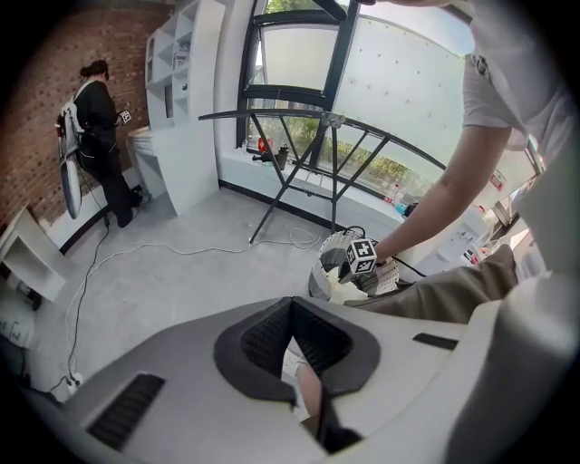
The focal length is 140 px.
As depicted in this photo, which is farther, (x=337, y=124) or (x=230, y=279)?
(x=230, y=279)

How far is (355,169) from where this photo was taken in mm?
1219

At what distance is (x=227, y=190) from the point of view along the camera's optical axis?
143.1cm

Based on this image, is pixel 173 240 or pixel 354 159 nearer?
pixel 173 240

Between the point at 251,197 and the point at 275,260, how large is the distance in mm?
829

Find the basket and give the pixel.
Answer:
[337, 262]

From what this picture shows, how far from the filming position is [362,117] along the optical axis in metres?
0.880

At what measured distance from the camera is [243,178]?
1328 millimetres

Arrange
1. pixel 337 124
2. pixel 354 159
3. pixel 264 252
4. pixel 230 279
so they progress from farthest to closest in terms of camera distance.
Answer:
pixel 354 159 > pixel 264 252 > pixel 230 279 > pixel 337 124

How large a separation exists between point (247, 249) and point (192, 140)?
1038 mm

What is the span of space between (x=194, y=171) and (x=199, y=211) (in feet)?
1.227

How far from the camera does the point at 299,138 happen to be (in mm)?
1224

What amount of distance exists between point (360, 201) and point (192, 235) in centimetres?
137.7

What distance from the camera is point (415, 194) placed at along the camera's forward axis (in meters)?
1.077

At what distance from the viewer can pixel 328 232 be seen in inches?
48.99

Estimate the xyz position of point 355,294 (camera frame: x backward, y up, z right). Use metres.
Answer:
(-0.481, -0.240, 0.253)

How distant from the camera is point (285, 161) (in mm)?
1179

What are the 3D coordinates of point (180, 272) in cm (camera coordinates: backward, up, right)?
(-70.1, -24.6, -69.0)

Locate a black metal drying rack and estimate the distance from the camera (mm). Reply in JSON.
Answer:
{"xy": [299, 113], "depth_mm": 414}
